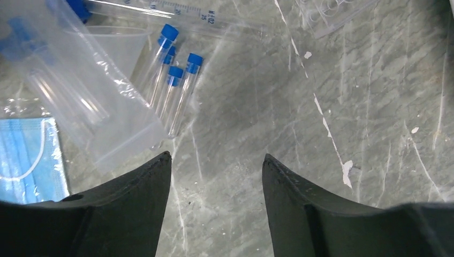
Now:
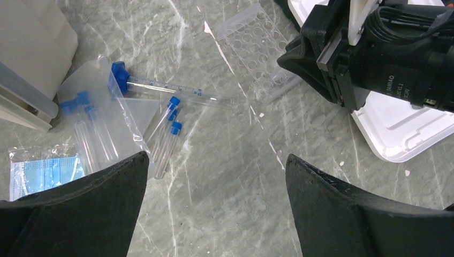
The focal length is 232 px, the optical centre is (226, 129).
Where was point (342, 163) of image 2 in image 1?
[415, 130]
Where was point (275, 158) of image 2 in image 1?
[320, 121]
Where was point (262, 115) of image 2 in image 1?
[308, 55]
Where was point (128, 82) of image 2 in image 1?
[88, 0]
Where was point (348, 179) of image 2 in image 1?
[418, 151]
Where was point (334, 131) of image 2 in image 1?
[416, 83]
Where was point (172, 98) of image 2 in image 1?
[165, 28]
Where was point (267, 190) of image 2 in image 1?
[304, 165]
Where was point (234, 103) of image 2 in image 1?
[266, 34]
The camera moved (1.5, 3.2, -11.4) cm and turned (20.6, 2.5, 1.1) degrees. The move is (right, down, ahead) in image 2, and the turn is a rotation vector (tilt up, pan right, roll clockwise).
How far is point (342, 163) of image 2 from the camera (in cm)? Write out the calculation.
Match in image 1: (415, 130)
Lens distortion: small
With the camera's turn undone = (415, 130) rotated by (-20.6, -2.5, -1.1) degrees = (411, 212)
Shift in x = 411 - 342 = 69 px
Pixels from centre = 411 - 226 = 185 px
Depth = (focal length · move right - pixels from centre · move ahead) / shift = (232 · 1.5 - 185 · (-11.4)) / 69 = (348 - (-2109)) / 69 = 2457 / 69 = 35.6 cm
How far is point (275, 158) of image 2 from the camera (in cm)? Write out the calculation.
Match in image 1: (320, 121)
Lens distortion: small
With the camera's turn undone = (320, 121) rotated by (-20.6, -2.5, -1.1) degrees = (314, 205)
Shift in y = 205 - 158 = 47 px
Pixels from centre = 205 - 129 = 76 px
Depth = (focal length · move down - pixels from centre · move ahead) / shift = (232 · 3.2 - 76 · (-11.4)) / 47 = (742.4 - (-866.4)) / 47 = 1608.8 / 47 = 34.2 cm
